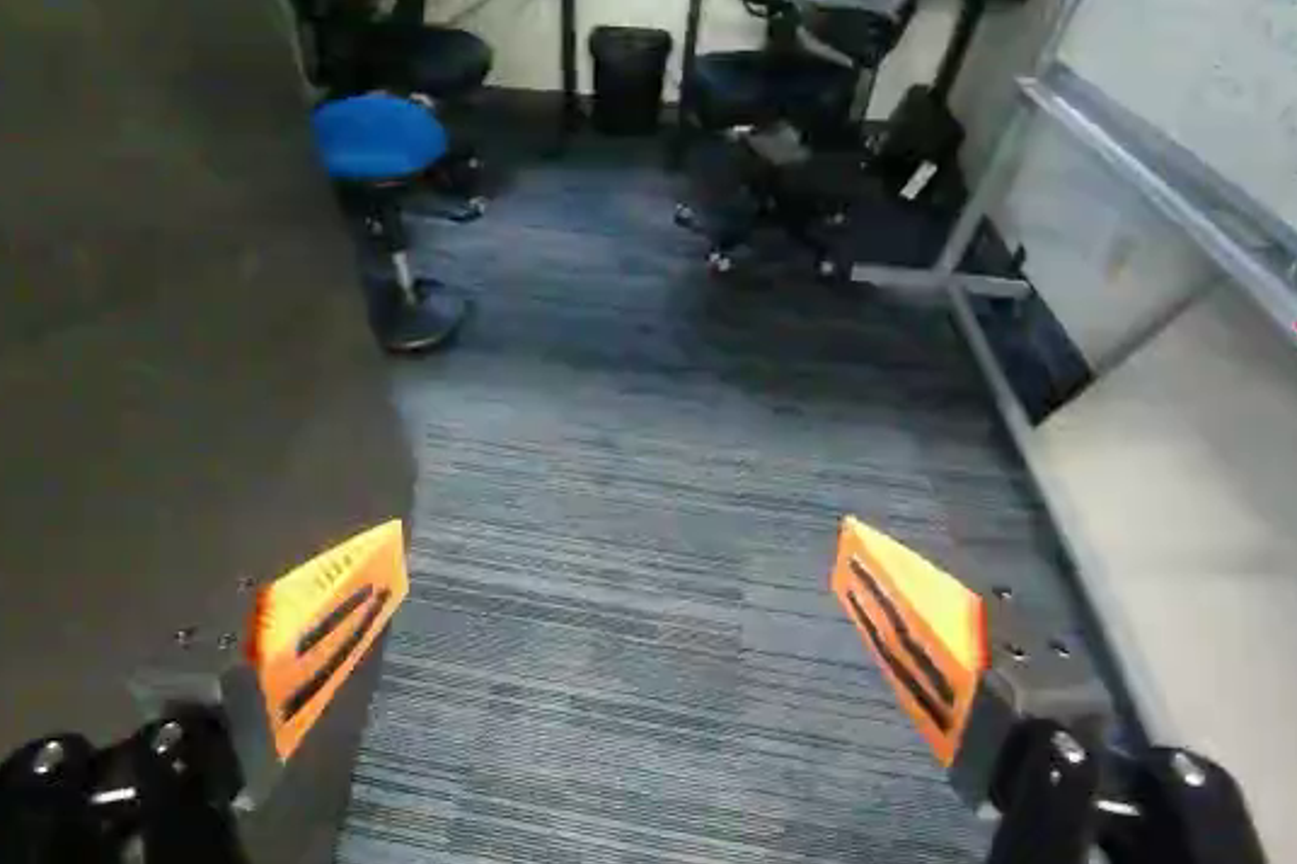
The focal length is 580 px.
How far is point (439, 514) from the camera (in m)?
1.24
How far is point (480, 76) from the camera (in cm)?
190.1
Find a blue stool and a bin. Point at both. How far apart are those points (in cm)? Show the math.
Blue stool: pixel (378, 144), depth ≈ 125.6 cm
Bin: pixel (625, 54), depth ≈ 256.4 cm
Offset across the image ≈ 114.8 cm
Depth offset = 256.4 - 125.6 = 130.8 cm
Total distance = √(offset across the image² + depth offset²) = √(114.8² + 130.8²) = 174.0 cm
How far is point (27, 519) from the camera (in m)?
0.34
